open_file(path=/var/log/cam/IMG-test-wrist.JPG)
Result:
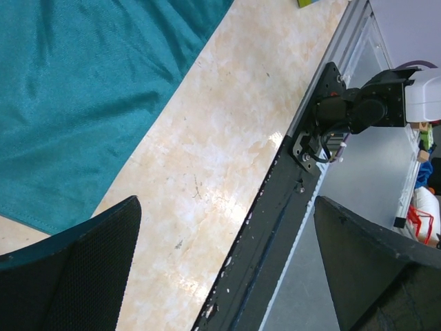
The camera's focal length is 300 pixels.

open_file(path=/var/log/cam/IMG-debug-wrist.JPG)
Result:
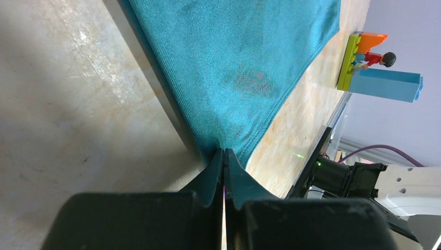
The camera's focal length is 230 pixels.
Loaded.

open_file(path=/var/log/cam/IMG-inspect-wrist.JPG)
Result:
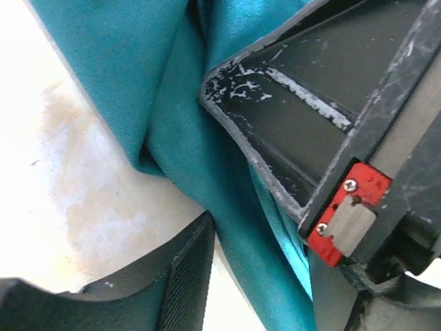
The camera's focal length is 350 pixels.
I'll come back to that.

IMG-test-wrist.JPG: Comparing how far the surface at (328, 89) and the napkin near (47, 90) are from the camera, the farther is the surface at (328, 89).
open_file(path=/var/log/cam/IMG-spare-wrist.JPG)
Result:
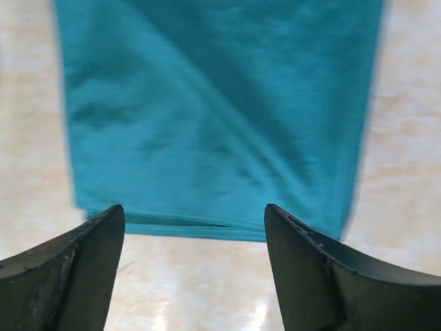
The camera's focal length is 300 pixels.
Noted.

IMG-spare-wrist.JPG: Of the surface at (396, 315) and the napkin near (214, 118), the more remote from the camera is the napkin near (214, 118).
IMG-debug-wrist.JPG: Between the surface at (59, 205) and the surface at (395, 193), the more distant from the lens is the surface at (395, 193).
